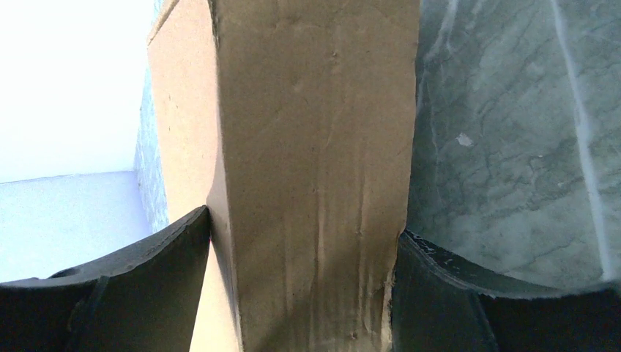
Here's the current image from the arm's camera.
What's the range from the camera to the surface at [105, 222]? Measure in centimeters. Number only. 65.9
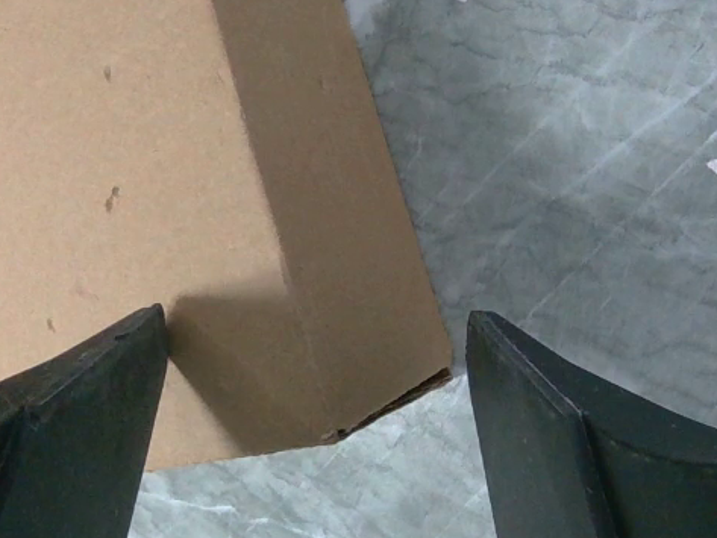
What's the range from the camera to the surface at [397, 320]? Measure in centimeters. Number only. 16.3
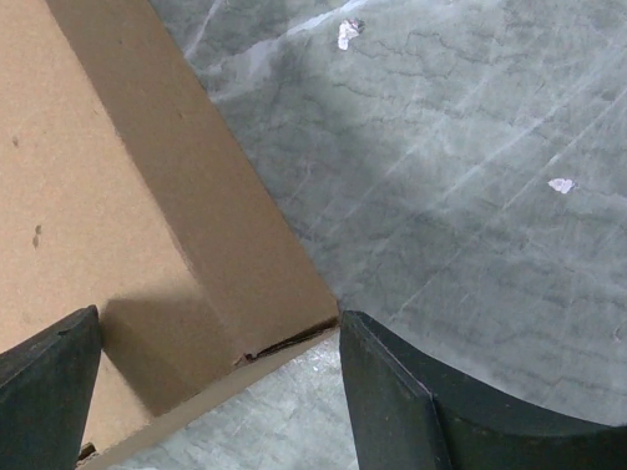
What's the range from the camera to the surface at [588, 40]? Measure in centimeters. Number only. 14.7
